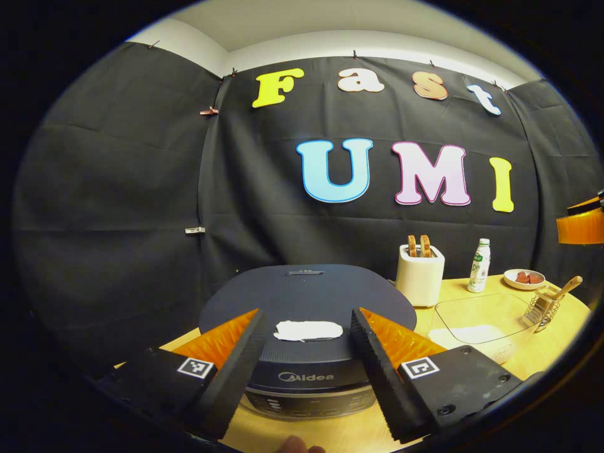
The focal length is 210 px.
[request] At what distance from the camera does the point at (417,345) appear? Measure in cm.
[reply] Approximately 8.1 cm.
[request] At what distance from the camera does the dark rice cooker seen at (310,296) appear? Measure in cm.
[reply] Approximately 21.8 cm.
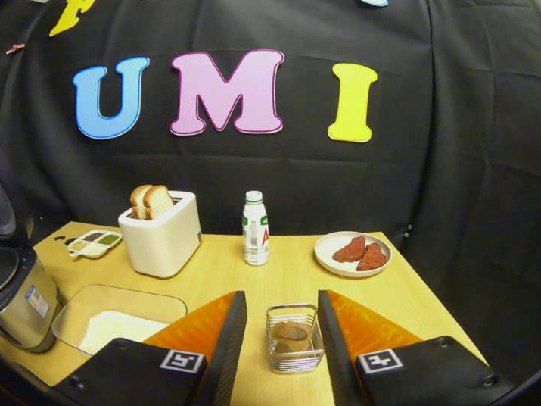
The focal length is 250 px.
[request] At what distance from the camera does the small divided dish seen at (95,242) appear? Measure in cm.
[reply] Approximately 60.0 cm.
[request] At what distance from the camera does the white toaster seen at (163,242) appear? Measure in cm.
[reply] Approximately 49.4 cm.
